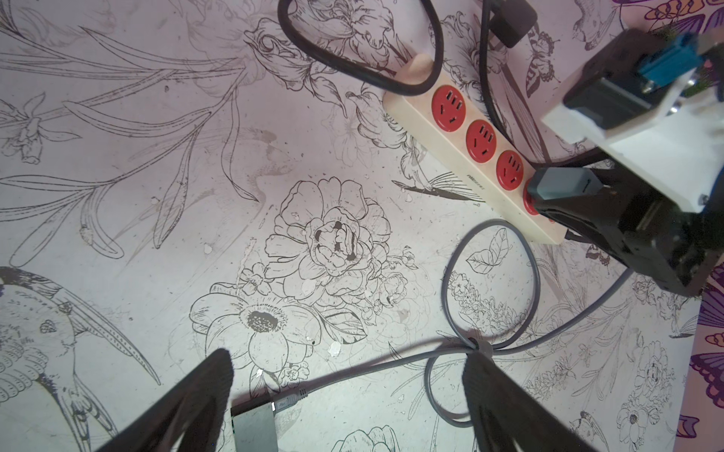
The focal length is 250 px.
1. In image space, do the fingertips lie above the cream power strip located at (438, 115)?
no
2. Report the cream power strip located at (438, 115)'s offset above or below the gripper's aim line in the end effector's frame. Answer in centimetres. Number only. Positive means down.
-6.6
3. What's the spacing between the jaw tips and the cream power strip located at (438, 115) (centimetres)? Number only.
19.8
